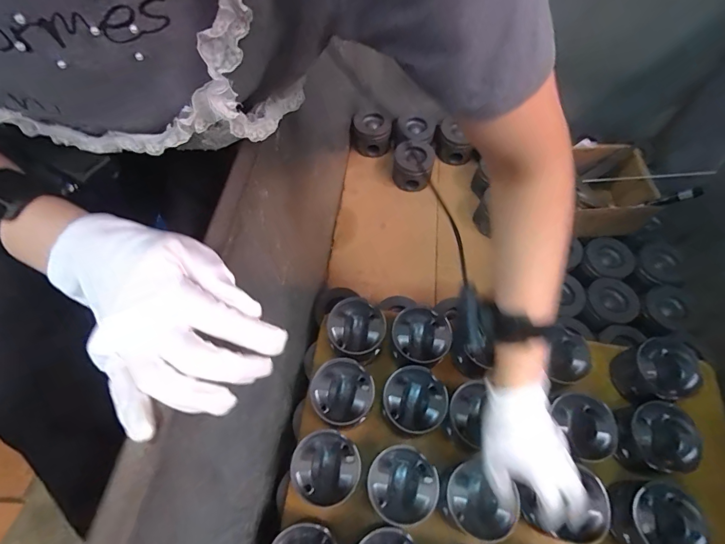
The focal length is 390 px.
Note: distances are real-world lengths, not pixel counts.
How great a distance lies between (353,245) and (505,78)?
1.974 ft

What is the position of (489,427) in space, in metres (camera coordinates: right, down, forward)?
(0.132, 0.161, 0.399)

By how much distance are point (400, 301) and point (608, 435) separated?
0.355 metres

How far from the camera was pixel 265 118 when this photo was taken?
0.307 metres

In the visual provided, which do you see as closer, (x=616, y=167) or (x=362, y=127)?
(x=616, y=167)

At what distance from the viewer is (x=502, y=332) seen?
1.255 feet

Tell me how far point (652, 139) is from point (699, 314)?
1.603 feet

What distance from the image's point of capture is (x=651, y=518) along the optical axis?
1.564 ft

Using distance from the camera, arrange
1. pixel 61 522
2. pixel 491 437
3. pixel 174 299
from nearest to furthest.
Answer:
pixel 174 299, pixel 491 437, pixel 61 522

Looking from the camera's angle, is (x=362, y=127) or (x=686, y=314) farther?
(x=362, y=127)

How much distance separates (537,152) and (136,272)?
0.320m

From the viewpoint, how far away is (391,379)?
0.551 m

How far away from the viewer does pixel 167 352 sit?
0.781 ft

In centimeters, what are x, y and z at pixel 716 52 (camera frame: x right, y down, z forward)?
(74.5, -46.0, 80.9)

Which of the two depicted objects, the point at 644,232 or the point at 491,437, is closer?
the point at 491,437

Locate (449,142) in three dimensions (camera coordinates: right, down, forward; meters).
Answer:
(0.196, -0.291, 0.863)

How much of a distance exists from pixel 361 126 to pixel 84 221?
2.368 feet

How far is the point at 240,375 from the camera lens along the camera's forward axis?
246 millimetres

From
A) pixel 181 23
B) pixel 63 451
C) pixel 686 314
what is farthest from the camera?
pixel 686 314

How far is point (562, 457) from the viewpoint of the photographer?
1.328 feet

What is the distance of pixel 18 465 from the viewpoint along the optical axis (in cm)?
78.3

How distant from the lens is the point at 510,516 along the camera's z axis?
1.565ft

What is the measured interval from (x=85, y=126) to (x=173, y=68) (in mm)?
112
